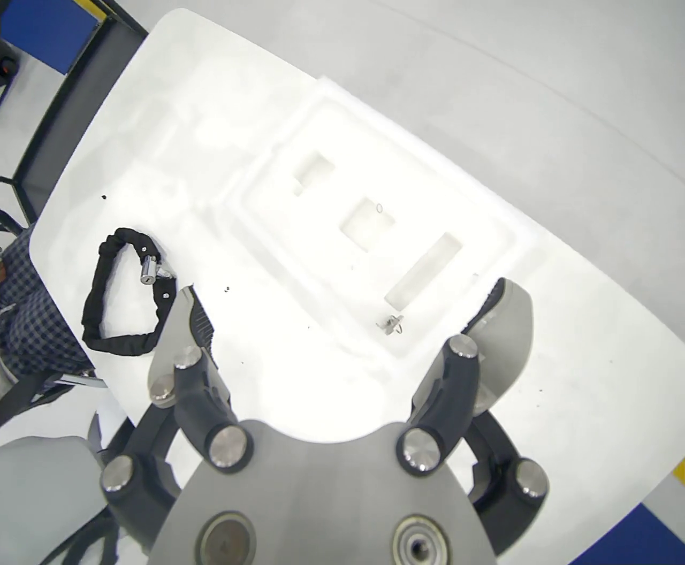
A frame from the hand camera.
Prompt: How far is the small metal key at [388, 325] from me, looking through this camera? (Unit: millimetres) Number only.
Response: 274

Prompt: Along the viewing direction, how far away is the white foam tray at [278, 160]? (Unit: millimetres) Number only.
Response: 323

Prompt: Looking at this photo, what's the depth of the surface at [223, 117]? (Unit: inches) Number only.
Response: 15.1

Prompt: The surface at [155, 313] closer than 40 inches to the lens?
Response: yes

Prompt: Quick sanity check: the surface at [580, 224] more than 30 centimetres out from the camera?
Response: yes

